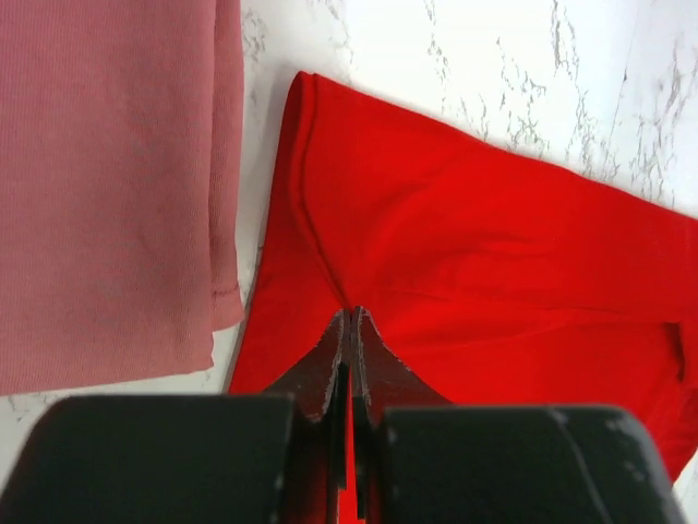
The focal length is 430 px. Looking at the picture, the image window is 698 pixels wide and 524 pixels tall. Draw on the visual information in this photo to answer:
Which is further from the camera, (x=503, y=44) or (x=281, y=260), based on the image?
(x=503, y=44)

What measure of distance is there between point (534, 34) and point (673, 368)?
38.8cm

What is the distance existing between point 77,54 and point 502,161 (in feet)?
0.731

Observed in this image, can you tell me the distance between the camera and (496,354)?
312 millimetres

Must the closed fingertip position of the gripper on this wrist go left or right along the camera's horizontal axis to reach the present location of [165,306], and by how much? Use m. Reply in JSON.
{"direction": "left", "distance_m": 0.065}

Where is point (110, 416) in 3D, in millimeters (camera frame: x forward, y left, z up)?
(33, 19, -12)

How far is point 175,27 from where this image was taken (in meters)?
0.127

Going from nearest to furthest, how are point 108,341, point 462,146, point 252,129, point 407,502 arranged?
point 407,502 < point 108,341 < point 252,129 < point 462,146

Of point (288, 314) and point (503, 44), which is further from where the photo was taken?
point (503, 44)

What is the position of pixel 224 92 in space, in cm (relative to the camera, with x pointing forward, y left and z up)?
(14.7, 4.5, 5.9)

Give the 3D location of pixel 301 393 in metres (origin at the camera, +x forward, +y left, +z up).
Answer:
(0.078, 0.010, -0.024)

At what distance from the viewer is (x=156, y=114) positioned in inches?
5.13

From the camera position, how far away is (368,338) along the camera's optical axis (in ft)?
0.371

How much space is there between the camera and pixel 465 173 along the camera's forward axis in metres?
0.250

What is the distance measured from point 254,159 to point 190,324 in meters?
0.083

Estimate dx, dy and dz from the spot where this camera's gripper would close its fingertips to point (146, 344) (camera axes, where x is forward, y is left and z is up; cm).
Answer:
(0.1, 7.2, -1.0)

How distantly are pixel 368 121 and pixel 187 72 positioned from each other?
10.3 centimetres

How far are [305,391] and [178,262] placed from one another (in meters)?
0.087

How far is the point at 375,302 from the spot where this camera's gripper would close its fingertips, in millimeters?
94

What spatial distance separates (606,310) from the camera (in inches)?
13.89

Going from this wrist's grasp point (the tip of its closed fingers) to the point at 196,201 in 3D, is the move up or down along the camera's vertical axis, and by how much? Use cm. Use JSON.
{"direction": "up", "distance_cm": 4.0}

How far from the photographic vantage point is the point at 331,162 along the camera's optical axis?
0.211 meters

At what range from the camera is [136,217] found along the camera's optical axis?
135 millimetres

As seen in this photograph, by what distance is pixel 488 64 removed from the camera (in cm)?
25.0

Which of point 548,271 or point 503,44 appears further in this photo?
point 548,271

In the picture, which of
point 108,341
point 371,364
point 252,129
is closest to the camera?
point 371,364

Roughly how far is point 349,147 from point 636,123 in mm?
258
